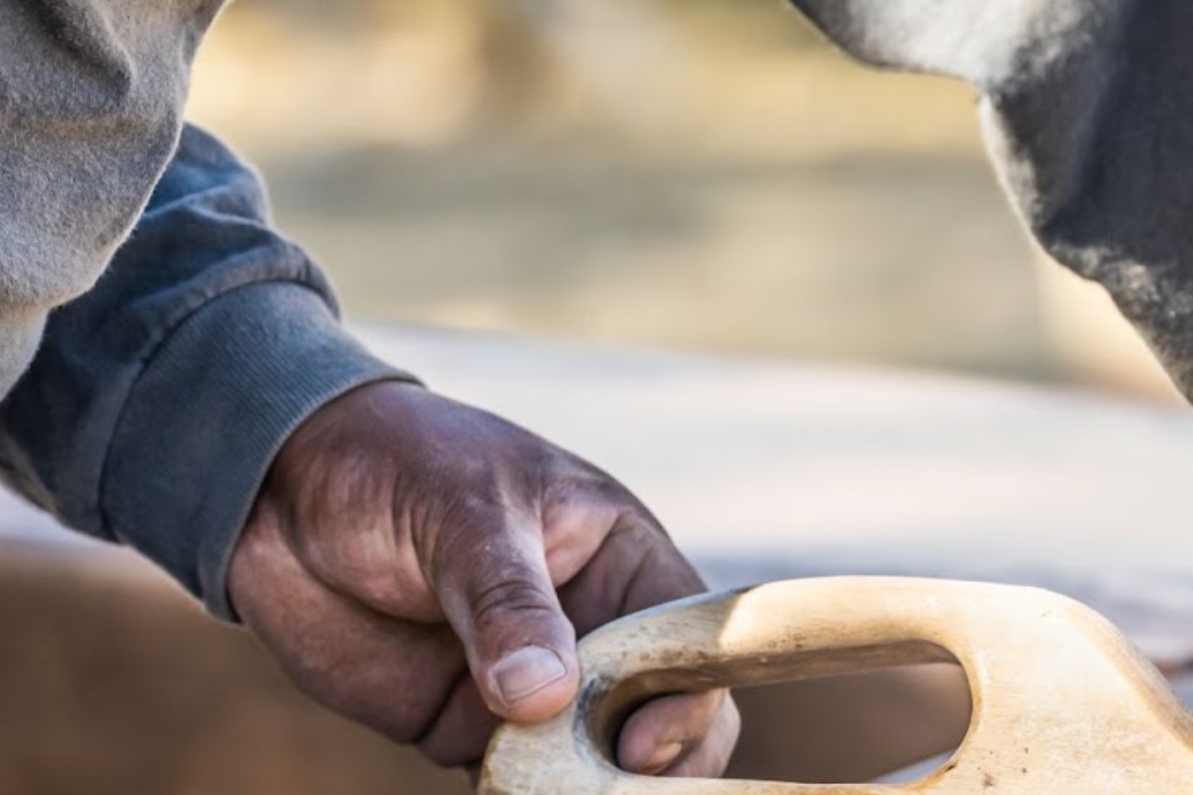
> Along the viewing direction, how far away is the gray sweatshirt sleeve @ [178, 375]? Reply in plain English.
The depth is 1.49 metres.
> What is the depth value of the wooden brush handle? Reply in plain English.
1.28 metres.
> Measure the gray sleeve cuff @ [222, 422] to the gray sweatshirt sleeve @ [178, 375], straight line. Reply in plain English.
Looks like 0.02 metres.
> Tell me the distance from the camera to the gray sleeve cuff @ [222, 422]. Reply in plain English.
1.48 metres or so.
